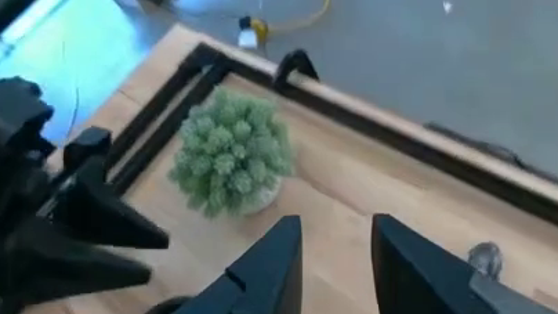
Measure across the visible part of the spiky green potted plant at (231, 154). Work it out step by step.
True size ≈ 15.3 cm
Endpoints: (197, 211), (267, 98)
Size in the image = √((267 - 197)² + (211 - 98)²) = 133 px
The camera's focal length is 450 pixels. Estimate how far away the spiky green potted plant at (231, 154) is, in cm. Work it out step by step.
Distance from the camera = focal length × true size / size in the image = 450 × 15.3 / 133 = 51.8 cm
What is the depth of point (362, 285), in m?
0.501
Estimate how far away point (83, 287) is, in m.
0.267
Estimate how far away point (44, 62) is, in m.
2.427
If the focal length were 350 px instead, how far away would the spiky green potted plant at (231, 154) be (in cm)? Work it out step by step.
Distance from the camera = focal length × true size / size in the image = 350 × 15.3 / 133 = 40.3 cm
